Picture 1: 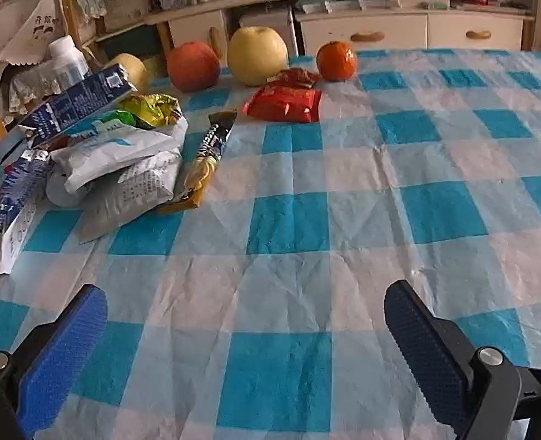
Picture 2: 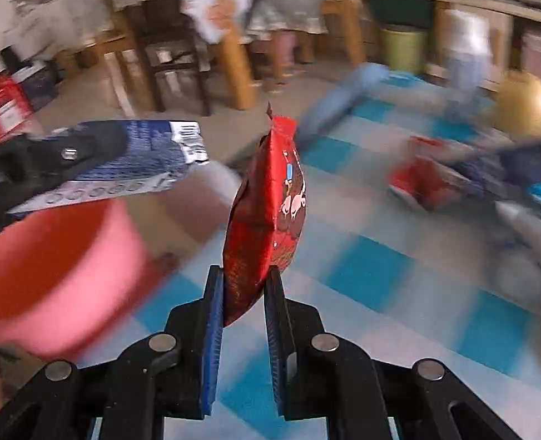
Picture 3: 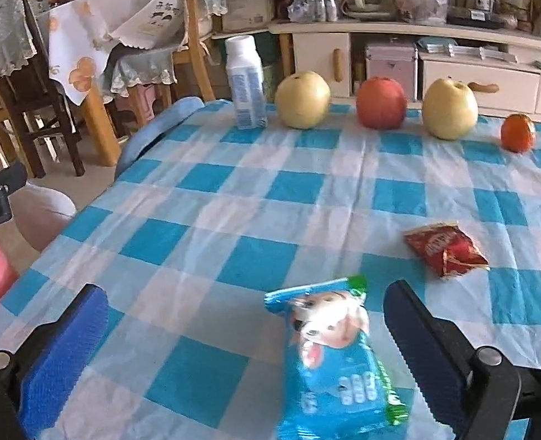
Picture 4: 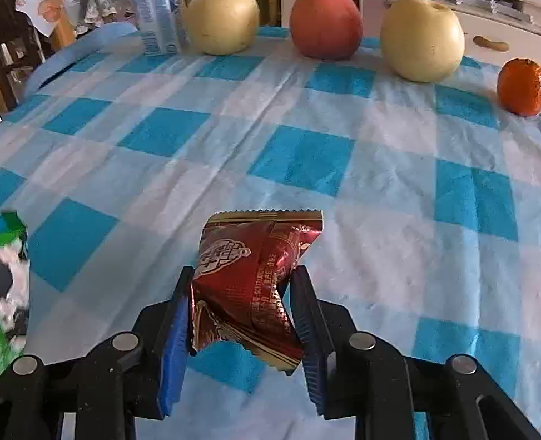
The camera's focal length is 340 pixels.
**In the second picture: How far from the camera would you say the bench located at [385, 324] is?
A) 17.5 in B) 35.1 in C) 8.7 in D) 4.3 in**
C

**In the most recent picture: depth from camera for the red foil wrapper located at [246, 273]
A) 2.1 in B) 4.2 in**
B

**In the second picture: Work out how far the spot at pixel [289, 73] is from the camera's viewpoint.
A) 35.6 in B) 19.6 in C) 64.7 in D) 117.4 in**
C

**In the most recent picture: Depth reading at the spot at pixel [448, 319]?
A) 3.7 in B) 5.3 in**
B

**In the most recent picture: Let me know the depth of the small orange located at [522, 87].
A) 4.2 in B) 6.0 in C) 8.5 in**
C

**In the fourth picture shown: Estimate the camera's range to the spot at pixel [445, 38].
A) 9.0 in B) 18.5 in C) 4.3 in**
A

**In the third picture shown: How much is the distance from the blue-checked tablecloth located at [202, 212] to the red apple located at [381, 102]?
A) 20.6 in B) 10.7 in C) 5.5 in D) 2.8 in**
B

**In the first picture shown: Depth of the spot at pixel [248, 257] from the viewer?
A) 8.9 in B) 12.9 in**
A

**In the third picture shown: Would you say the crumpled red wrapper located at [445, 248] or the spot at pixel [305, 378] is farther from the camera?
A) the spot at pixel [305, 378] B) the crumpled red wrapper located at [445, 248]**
B

